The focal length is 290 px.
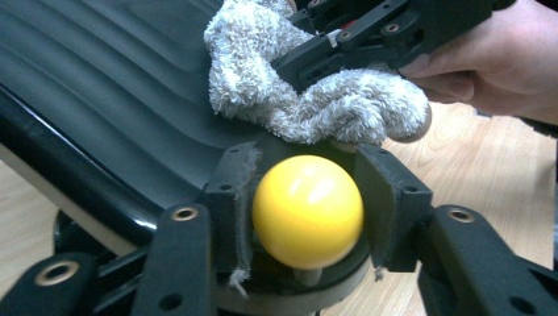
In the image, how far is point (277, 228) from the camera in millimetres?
73

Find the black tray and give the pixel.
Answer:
(99, 84)

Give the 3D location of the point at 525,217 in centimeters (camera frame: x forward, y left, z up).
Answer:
(28.0, -24.3, -5.9)

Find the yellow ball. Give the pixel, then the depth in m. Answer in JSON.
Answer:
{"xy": [307, 212], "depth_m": 0.071}

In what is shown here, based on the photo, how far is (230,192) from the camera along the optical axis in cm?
7.0

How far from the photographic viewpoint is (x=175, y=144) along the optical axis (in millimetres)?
127

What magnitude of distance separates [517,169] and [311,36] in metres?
0.335

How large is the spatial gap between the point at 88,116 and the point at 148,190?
0.159 ft

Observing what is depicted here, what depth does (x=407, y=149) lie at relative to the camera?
36.5 cm

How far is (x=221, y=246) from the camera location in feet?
0.238

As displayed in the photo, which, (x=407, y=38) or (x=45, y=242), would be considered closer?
(x=407, y=38)

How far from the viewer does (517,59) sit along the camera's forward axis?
0.511 ft

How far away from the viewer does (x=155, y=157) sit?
0.390 feet

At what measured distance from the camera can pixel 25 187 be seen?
27.7 centimetres

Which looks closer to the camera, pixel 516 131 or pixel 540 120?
pixel 540 120

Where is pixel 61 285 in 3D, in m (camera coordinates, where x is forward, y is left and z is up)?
(0.050, 0.038, -0.022)

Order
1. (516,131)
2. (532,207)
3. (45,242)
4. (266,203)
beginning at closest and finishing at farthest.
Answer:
(266,203) → (45,242) → (532,207) → (516,131)

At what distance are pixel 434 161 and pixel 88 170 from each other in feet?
1.169

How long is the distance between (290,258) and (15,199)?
31.3 centimetres
